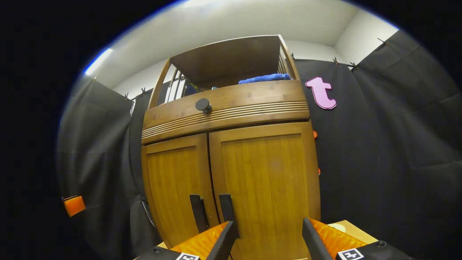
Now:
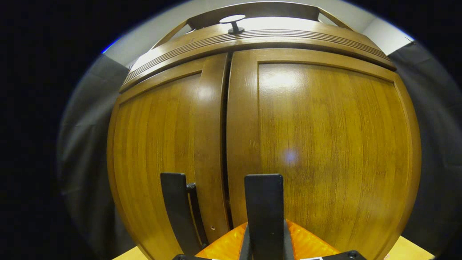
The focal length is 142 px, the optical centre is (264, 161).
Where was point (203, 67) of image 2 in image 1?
[196, 144]
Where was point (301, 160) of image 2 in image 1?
[242, 187]
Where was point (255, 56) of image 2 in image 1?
[219, 138]
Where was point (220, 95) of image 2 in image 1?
[207, 162]
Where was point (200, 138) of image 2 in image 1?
[203, 180]
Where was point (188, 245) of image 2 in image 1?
[201, 225]
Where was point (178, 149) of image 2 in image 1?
[193, 184]
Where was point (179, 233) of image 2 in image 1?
[197, 219]
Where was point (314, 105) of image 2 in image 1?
[246, 164]
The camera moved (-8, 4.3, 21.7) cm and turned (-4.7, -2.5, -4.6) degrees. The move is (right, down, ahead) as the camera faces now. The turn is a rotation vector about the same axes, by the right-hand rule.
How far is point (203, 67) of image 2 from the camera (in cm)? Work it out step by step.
Match in image 1: (196, 144)
Lens distortion: too large to triangulate
Estimated depth ≈ 13.9 cm
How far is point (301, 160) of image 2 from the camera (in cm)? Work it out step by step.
Match in image 1: (242, 187)
Lens distortion: too large to triangulate
Estimated depth ≈ 13.8 cm
